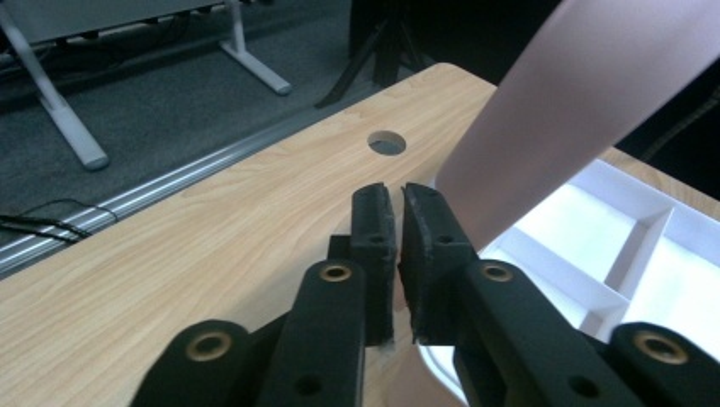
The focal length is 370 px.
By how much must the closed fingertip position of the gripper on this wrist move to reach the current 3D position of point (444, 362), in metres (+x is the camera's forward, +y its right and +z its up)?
(0.050, 0.028, -0.063)

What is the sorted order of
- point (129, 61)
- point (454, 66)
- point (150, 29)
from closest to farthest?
1. point (454, 66)
2. point (129, 61)
3. point (150, 29)

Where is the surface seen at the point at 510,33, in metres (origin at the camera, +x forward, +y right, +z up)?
(1.186, 0.485, 0.554)

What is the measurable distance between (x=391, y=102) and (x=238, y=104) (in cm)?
113.3

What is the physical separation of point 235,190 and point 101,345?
17.9 cm

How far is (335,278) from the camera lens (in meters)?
0.07

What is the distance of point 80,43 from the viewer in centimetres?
163.3

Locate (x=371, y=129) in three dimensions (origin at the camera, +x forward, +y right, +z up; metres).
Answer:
(0.486, 0.014, 0.098)

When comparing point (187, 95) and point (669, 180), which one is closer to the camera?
point (669, 180)

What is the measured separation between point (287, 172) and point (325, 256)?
0.396ft

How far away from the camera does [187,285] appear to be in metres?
0.32

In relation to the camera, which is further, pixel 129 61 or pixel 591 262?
pixel 129 61

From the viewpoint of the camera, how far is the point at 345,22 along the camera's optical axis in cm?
212.2

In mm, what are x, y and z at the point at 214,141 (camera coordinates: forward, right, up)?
(1331, -526, 226)

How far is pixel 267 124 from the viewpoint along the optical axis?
1.43 m

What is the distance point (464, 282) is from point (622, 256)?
23.2 centimetres

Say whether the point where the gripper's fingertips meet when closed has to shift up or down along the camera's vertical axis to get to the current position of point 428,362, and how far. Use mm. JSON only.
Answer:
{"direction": "down", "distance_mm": 63}

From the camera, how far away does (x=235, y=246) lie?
0.35 meters

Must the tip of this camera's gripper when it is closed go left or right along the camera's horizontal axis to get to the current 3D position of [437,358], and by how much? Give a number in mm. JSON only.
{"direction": "right", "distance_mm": 25}

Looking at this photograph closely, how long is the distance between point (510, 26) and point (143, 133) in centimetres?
131.1

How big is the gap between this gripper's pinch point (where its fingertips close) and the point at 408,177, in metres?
0.33

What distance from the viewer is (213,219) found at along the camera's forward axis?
0.36 m

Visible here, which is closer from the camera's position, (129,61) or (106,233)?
(106,233)

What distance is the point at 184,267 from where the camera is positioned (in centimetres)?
32.6

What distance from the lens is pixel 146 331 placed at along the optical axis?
11.27 inches

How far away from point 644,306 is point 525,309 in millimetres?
223

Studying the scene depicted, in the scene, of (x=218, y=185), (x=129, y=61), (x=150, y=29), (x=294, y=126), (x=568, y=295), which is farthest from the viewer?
(x=150, y=29)
